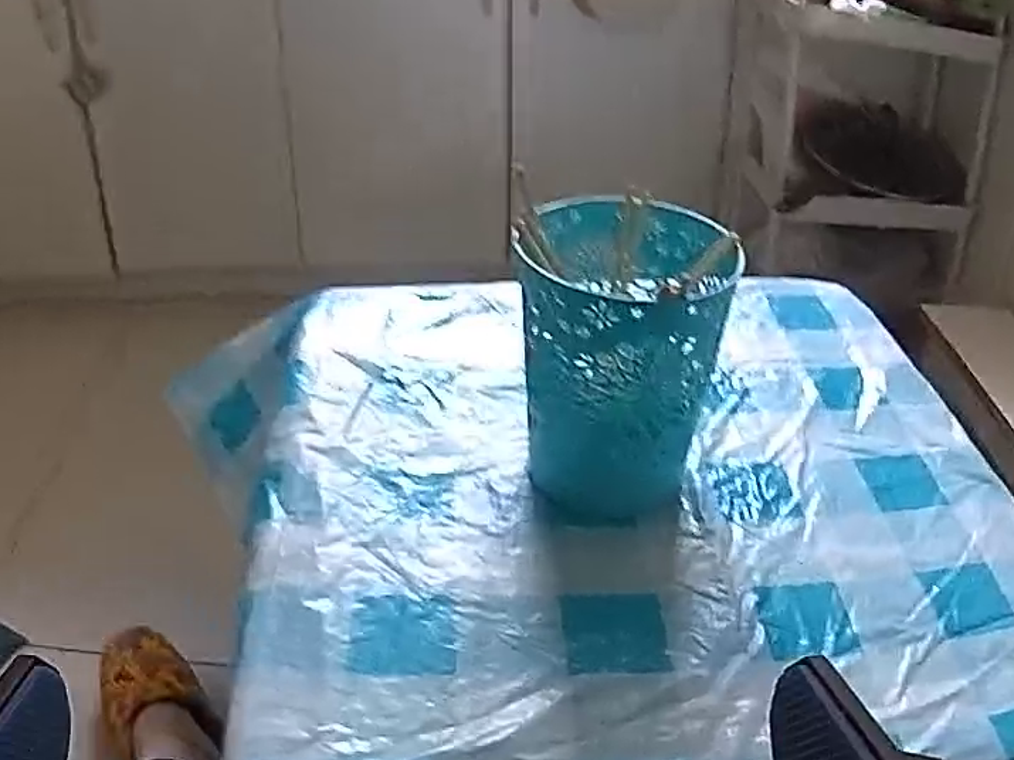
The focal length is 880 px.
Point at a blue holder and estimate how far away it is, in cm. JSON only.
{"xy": [627, 365], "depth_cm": 44.3}
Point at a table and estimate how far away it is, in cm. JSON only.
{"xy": [648, 677], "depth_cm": 41.5}
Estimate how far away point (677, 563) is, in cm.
48.1
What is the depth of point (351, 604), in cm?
46.1
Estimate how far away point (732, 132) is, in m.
1.34
